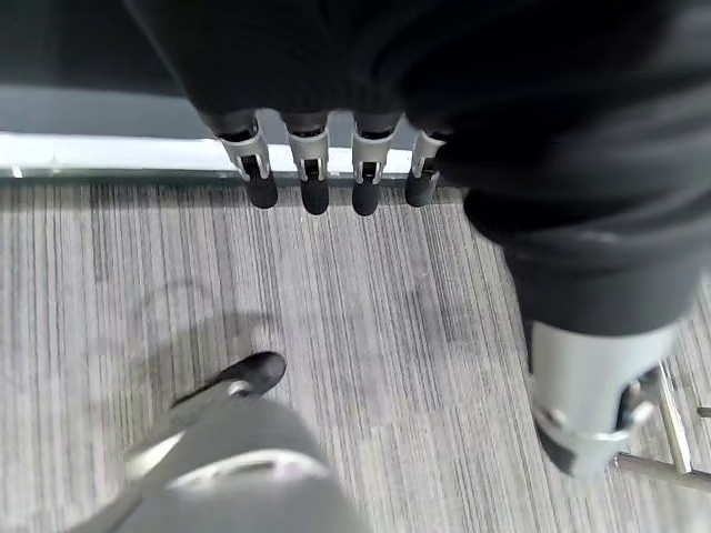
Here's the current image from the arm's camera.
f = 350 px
Q: what depth is pixel <407, 371> at
A: 35 centimeters
B: 68 centimeters
A: B
Q: Depth comparison between pixel <371, 433> and pixel <430, 270>: which is farther?
A: pixel <430, 270>
B: pixel <371, 433>
A: A
Q: how far is pixel <430, 270> from pixel <279, 227> in real life
A: 11 centimeters
B: 33 centimeters
C: 6 centimeters
D: 19 centimeters
A: B
Q: how far away is pixel <146, 385> from the camera in this shot
A: 27 centimeters
B: 13 centimeters
C: 53 centimeters
A: C
Q: I'm checking: pixel <326, 305> further than 100 centimeters from the camera?
A: Yes
B: No
A: B
Q: Answer this for the image: pixel <92, 321> closer to the camera than pixel <279, 227>?
A: No
B: Yes
A: B
Q: Roughly how far is pixel <371, 433> from pixel <92, 321> in the actual scene?
A: 112 centimeters
B: 74 centimeters
C: 32 centimeters
D: 48 centimeters
A: D
Q: Could you work out the distance between pixel <326, 305> and pixel <407, 371>?
A: 84 centimeters
B: 41 centimeters
C: 20 centimeters
A: C
